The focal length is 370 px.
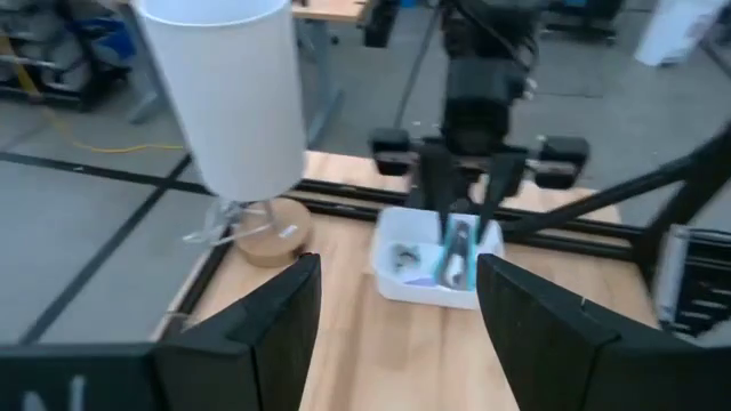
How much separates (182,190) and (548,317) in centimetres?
220.0

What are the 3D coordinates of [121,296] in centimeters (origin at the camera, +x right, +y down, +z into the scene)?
(-104.4, 36.9, 155.1)

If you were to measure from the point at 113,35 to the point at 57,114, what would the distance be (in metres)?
0.80

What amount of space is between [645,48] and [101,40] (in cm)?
437.9

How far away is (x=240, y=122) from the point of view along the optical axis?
1.429 ft

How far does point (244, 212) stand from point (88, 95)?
264.3 centimetres

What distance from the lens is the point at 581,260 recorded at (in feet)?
2.17

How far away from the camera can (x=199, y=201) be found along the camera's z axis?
1941 millimetres

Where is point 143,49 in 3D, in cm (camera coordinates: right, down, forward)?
(-148.1, -105.1, 241.1)

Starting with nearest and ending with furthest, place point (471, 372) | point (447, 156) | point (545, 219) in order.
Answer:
point (447, 156) < point (471, 372) < point (545, 219)

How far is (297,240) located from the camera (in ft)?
2.12

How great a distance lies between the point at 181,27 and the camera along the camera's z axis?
1.151ft

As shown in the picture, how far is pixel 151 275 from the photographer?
162.4 cm

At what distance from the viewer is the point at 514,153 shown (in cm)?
30.5

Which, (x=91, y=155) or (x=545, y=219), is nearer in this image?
(x=545, y=219)

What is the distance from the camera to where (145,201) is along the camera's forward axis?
1.94 meters

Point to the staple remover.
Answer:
(458, 247)

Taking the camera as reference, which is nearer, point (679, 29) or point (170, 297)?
point (170, 297)
